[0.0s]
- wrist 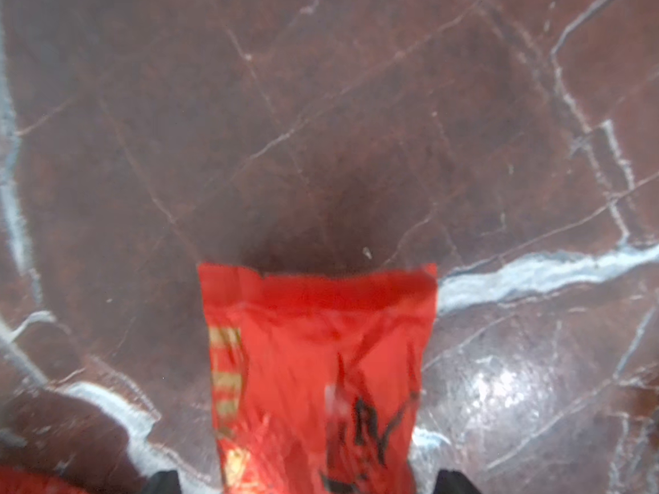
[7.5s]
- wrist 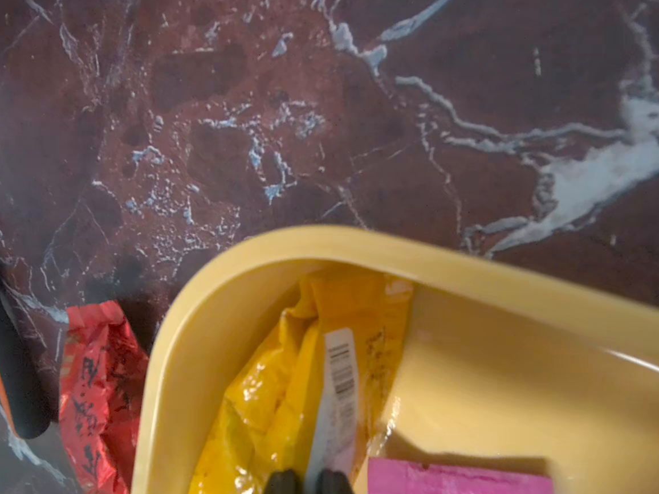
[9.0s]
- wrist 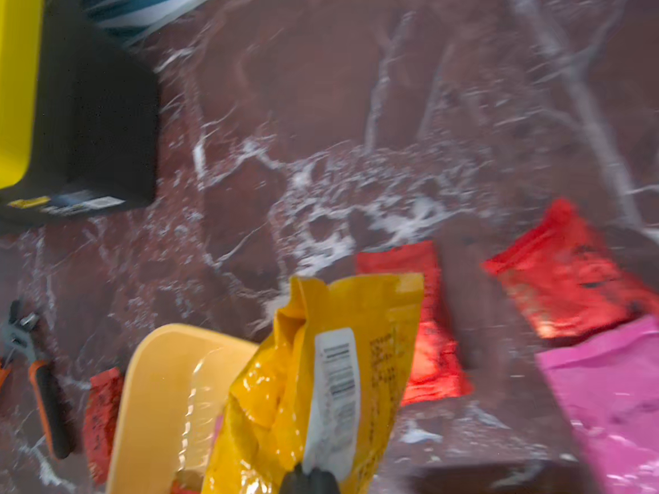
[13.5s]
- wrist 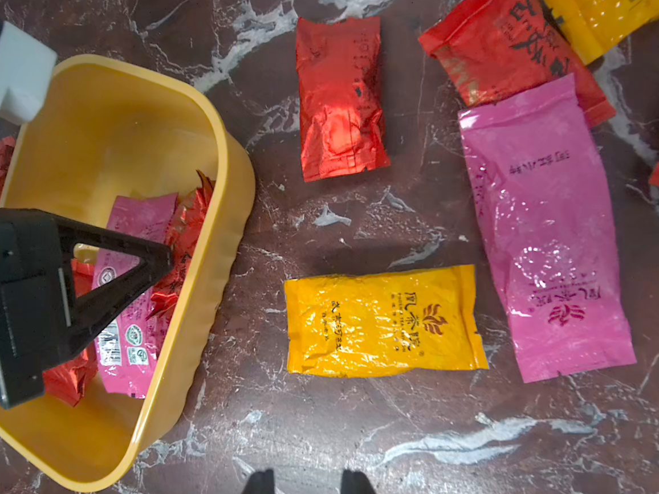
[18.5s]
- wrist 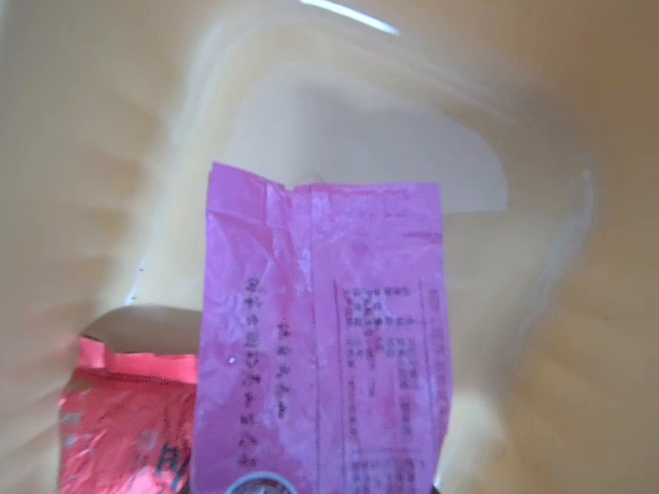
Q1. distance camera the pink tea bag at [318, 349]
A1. 2.8 inches.

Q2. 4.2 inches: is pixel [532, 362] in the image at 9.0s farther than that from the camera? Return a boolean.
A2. True

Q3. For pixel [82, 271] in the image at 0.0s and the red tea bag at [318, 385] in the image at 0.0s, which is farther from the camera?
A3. Pixel [82, 271] in the image at 0.0s.

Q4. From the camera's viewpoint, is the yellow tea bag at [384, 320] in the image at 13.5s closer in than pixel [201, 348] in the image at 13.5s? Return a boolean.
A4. True

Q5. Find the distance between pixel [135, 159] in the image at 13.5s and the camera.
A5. 11.9 inches.

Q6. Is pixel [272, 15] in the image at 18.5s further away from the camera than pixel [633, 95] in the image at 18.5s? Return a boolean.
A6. True

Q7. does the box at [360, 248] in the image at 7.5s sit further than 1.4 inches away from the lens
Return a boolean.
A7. True

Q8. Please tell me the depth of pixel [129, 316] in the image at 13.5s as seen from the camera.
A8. 9.8 inches.

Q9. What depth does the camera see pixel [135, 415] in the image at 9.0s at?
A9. 11.4 inches.

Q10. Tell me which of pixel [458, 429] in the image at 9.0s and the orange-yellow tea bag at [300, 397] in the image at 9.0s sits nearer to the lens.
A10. The orange-yellow tea bag at [300, 397] in the image at 9.0s.

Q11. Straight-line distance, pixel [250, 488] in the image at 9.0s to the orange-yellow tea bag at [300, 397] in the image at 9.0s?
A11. 1.1 inches.

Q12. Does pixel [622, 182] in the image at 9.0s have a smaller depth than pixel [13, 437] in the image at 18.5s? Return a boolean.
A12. False

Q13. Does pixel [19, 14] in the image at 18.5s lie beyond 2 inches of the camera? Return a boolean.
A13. True

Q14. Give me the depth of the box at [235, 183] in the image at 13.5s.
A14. 9.0 inches.

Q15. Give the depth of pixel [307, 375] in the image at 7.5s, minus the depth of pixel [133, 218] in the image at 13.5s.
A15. -7.6 inches.

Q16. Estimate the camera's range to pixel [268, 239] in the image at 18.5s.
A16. 3.0 inches.

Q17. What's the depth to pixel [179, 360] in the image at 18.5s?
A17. 4.8 inches.

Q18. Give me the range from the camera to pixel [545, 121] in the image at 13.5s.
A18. 7.9 inches.

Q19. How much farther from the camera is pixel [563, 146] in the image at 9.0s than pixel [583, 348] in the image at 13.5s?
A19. 1.9 inches.

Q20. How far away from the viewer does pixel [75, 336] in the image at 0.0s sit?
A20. 4.5 inches.

